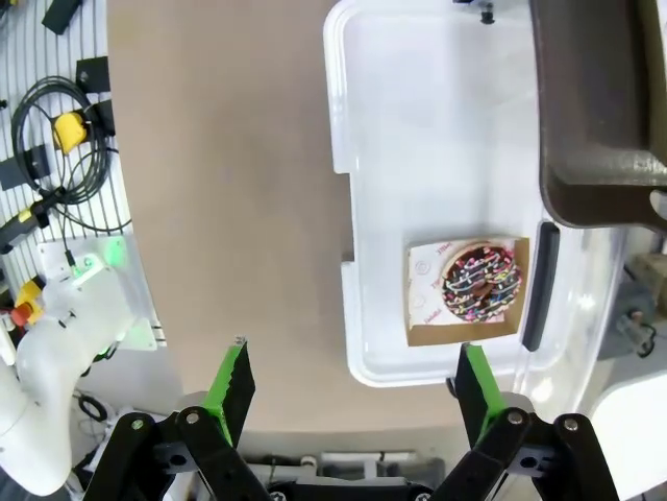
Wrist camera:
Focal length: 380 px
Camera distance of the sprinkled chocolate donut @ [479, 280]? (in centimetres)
39.1

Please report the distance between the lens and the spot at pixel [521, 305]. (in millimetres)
414

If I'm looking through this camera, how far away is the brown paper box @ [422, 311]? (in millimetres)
445

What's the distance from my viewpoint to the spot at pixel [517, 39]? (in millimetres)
319

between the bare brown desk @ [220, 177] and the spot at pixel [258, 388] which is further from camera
spot at pixel [258, 388]

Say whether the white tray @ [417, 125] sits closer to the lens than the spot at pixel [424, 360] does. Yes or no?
Yes

